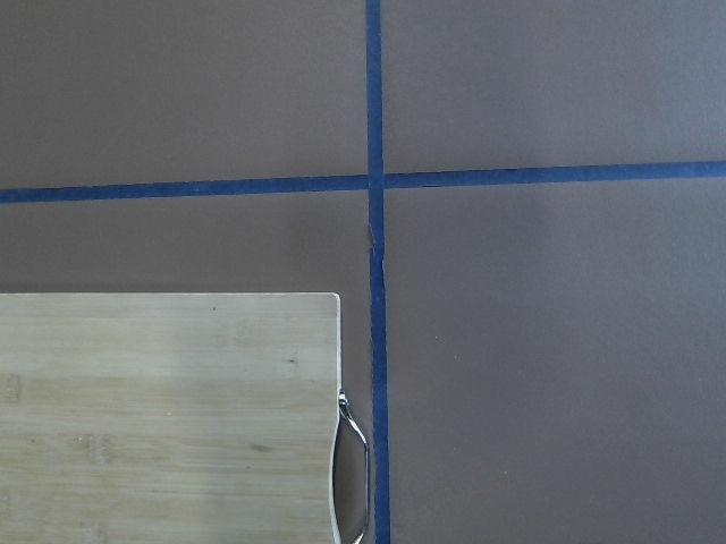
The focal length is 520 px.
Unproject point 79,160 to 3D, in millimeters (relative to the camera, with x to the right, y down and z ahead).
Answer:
(-202, -78, 372)

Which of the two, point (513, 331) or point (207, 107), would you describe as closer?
point (513, 331)

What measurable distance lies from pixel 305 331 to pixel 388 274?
66 mm

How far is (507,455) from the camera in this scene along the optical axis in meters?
0.340

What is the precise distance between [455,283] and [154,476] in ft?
0.767

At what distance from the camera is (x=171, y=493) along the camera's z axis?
1.116 feet

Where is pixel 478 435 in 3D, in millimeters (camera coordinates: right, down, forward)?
(74, 108, 342)

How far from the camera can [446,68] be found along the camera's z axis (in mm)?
357

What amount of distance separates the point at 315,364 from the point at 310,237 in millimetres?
85

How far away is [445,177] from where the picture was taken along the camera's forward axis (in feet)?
1.157

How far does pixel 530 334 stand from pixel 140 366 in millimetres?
258

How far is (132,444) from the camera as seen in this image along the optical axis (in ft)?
1.128

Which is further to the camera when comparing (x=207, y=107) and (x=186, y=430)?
(x=207, y=107)

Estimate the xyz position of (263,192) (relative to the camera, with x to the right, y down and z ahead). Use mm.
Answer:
(-69, -54, 361)

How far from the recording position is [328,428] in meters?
0.337

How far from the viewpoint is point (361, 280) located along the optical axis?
35.2cm

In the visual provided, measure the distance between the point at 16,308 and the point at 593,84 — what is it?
1.369ft

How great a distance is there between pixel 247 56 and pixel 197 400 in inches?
9.39

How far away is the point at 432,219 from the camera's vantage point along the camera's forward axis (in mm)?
352

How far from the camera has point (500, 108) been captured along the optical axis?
1.156 ft
